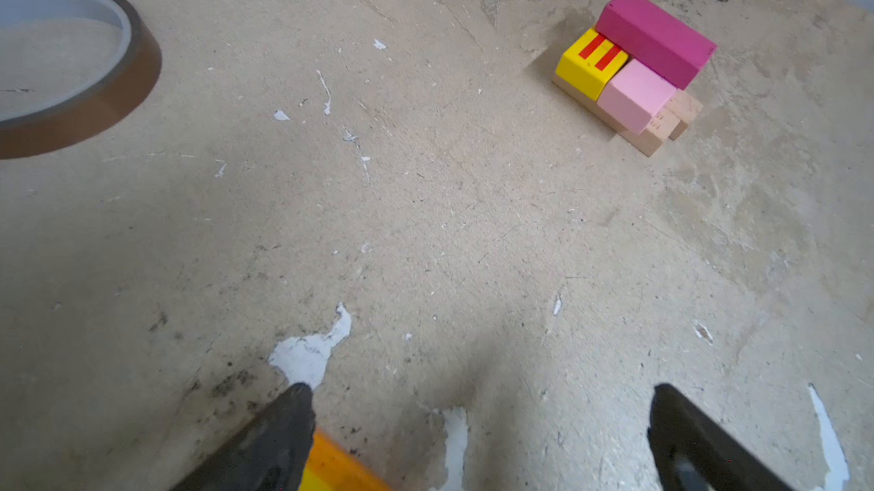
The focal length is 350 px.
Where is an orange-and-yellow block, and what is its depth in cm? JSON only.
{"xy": [347, 482], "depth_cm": 10.4}
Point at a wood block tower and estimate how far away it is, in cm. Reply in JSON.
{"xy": [631, 74], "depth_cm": 19.1}
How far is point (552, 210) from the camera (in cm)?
17.7
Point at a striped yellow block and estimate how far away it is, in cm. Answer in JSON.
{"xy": [591, 60], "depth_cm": 19.1}
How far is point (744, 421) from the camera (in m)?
0.146
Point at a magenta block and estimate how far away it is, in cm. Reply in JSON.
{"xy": [653, 37], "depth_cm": 18.6}
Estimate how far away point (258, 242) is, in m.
0.144
